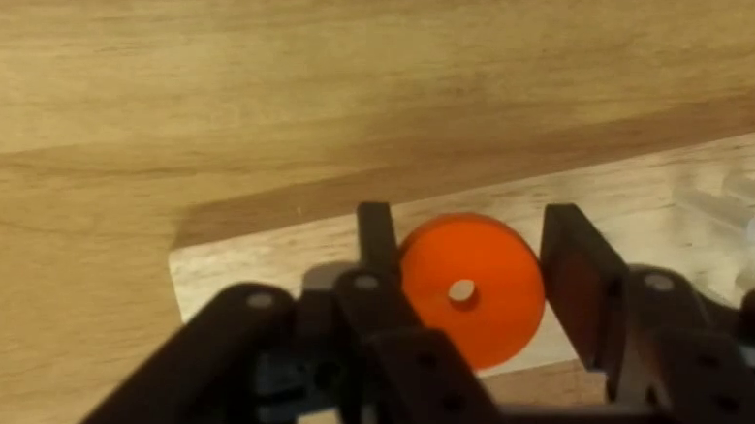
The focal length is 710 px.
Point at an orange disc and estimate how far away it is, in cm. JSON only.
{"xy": [475, 301], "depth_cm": 17.1}
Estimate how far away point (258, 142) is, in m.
0.202
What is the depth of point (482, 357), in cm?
17.2
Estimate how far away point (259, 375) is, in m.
0.110
